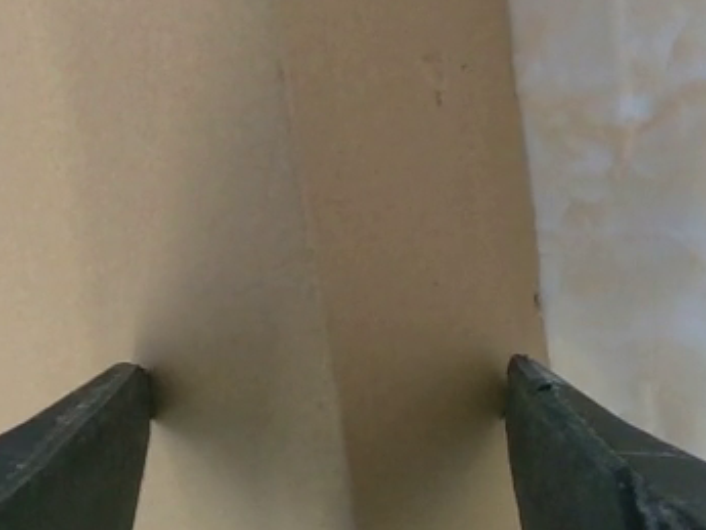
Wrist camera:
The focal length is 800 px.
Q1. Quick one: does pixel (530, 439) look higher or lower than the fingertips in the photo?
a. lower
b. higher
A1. a.

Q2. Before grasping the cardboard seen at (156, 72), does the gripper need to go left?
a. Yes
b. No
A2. a.

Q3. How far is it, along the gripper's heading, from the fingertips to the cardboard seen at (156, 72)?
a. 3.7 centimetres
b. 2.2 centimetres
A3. b.

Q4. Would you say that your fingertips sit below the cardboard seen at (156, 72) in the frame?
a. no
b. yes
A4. b.

